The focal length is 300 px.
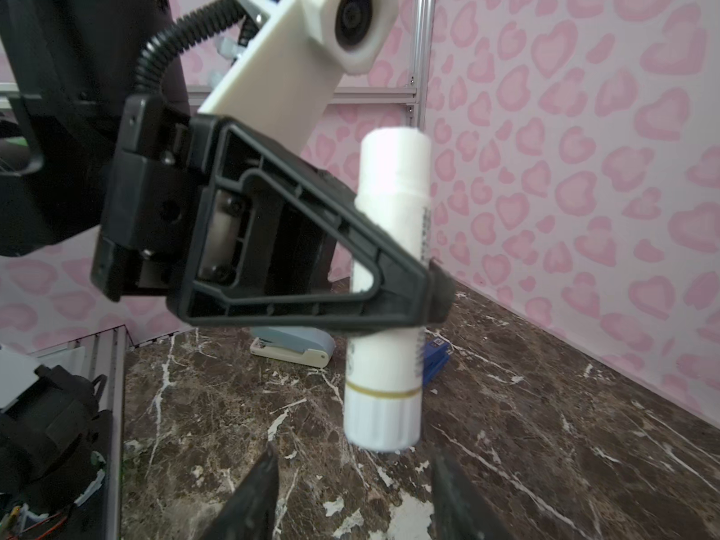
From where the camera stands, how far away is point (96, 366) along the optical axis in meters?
0.505

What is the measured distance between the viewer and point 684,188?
0.438 meters

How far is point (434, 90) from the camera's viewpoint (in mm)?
749

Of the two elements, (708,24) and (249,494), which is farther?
(708,24)

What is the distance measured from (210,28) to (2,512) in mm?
482

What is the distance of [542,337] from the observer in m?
0.589

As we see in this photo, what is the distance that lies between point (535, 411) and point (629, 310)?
0.246 m

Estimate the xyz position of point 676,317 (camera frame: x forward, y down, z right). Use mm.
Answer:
(472, 67, 481)

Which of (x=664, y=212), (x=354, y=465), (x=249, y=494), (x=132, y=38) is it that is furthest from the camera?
(x=664, y=212)

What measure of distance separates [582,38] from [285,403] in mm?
716

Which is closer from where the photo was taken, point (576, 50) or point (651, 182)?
point (651, 182)

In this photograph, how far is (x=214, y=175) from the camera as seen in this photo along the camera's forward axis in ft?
0.315

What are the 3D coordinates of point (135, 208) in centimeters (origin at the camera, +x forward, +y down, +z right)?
(9.1, -1.8, -6.9)

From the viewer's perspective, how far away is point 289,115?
135 millimetres

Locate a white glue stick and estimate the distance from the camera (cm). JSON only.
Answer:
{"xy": [386, 367], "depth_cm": 9.0}

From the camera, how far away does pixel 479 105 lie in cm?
66.3

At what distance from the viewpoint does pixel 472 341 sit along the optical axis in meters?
0.576

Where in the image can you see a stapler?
(292,345)

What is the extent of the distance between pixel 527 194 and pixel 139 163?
675mm
